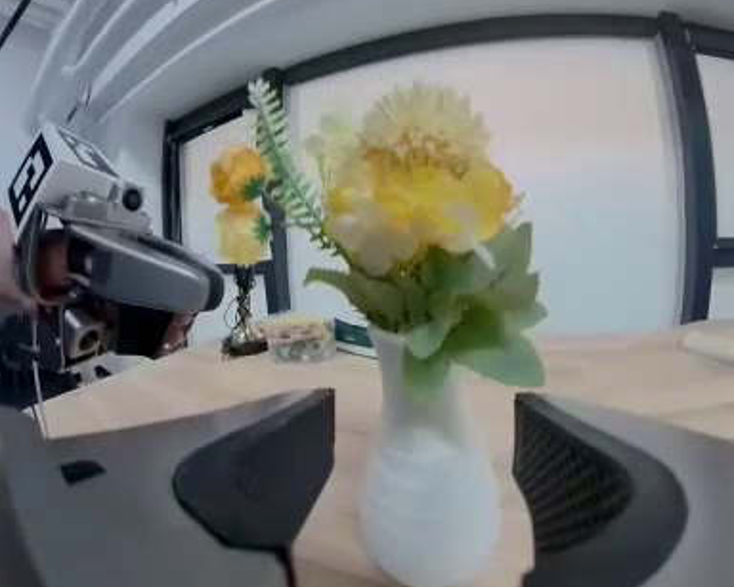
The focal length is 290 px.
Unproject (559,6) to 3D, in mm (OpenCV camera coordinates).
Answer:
(621, -977, 560)

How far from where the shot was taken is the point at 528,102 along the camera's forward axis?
0.77 meters

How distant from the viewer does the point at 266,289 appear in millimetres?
1261

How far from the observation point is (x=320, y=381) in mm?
519

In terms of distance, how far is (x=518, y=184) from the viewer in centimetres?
85.7

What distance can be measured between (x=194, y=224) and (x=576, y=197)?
1.83 metres

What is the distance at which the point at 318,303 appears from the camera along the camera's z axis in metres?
1.21

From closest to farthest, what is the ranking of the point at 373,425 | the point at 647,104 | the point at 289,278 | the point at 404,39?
the point at 373,425
the point at 647,104
the point at 404,39
the point at 289,278

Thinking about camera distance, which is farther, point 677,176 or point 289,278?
point 289,278

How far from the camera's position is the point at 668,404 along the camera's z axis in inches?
10.43

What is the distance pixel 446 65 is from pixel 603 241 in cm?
87.4

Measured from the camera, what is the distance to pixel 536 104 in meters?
0.77

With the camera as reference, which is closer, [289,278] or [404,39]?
[404,39]

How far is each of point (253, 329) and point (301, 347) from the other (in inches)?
6.01

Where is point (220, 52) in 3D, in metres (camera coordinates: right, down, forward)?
(-0.672, -0.992, 0.950)

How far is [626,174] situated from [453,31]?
2.710 ft

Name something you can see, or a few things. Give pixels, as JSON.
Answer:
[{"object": "single yellow rose", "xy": [239, 180]}]

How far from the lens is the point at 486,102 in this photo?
0.83m
